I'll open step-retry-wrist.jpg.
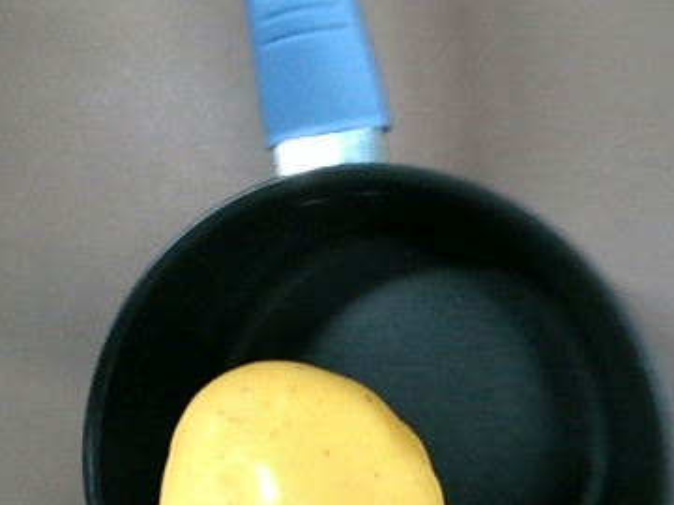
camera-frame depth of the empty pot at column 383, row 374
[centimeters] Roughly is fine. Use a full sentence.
The distance between the camera and the empty pot at column 383, row 374 comes out to 28 centimetres.
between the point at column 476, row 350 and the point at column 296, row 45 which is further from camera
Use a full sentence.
For the point at column 476, row 350 versus the point at column 296, row 45, the deeper object is the point at column 476, row 350.
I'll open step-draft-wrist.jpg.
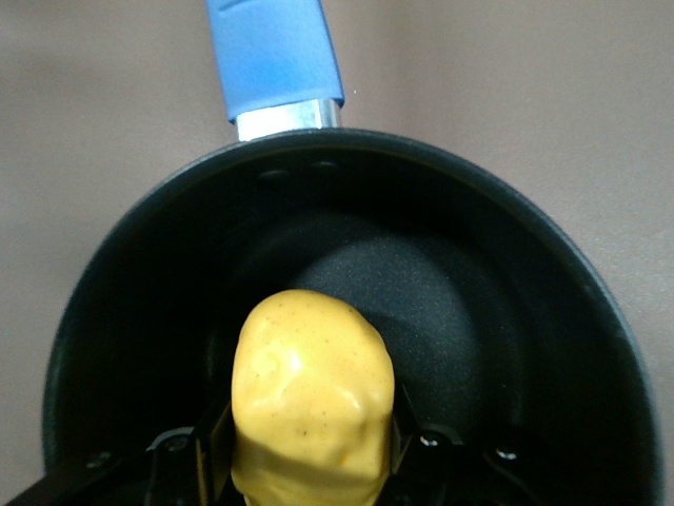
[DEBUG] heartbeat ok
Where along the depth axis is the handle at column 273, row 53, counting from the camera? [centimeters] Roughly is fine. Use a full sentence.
The distance between the lens and the handle at column 273, row 53 is 12 centimetres.
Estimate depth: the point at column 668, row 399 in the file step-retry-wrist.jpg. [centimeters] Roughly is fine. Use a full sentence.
The range from the camera to the point at column 668, row 399 in the file step-retry-wrist.jpg is 25 centimetres.
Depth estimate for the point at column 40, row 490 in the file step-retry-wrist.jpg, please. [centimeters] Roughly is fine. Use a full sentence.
The distance between the camera and the point at column 40, row 490 in the file step-retry-wrist.jpg comes out to 32 centimetres.
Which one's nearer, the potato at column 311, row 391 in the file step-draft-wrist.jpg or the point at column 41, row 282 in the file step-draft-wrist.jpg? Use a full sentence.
Between the potato at column 311, row 391 in the file step-draft-wrist.jpg and the point at column 41, row 282 in the file step-draft-wrist.jpg, the lens is nearest to the potato at column 311, row 391 in the file step-draft-wrist.jpg.
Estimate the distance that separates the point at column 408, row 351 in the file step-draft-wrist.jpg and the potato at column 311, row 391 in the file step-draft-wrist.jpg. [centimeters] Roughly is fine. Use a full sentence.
The straight-line distance between the point at column 408, row 351 in the file step-draft-wrist.jpg and the potato at column 311, row 391 in the file step-draft-wrist.jpg is 8 centimetres.
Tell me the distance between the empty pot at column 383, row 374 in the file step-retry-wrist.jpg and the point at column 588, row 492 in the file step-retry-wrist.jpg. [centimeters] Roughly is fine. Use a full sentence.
Measured point to point, the empty pot at column 383, row 374 in the file step-retry-wrist.jpg and the point at column 588, row 492 in the file step-retry-wrist.jpg are 9 centimetres apart.
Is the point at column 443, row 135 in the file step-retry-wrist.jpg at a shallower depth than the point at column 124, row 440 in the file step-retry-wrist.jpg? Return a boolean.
False
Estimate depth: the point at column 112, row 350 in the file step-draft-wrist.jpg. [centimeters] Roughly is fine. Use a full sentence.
The distance between the camera and the point at column 112, row 350 in the file step-draft-wrist.jpg comes out to 14 centimetres.
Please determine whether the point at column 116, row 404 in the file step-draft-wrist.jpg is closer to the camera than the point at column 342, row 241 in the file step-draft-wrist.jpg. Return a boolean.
True
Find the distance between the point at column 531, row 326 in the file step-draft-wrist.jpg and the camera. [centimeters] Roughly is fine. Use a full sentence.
The distance between the lens and the point at column 531, row 326 in the file step-draft-wrist.jpg is 16 centimetres.
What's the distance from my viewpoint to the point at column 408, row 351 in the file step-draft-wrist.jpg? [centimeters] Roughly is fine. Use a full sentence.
The range from the camera to the point at column 408, row 351 in the file step-draft-wrist.jpg is 19 centimetres.
